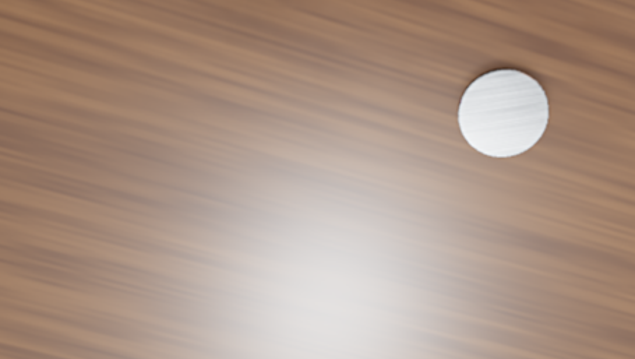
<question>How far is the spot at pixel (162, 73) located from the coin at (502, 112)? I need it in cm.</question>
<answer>Estimated: 6.8 centimetres.</answer>
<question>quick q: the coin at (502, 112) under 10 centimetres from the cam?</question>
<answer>nope</answer>
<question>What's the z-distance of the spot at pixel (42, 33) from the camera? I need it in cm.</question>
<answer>Roughly 16.0 centimetres.</answer>
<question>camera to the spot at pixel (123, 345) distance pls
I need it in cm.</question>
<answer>18.6 centimetres from the camera.</answer>
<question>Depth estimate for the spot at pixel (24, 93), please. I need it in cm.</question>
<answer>Its depth is about 16.5 centimetres.</answer>
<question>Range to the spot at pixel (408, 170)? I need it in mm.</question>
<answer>Roughly 164 millimetres.</answer>
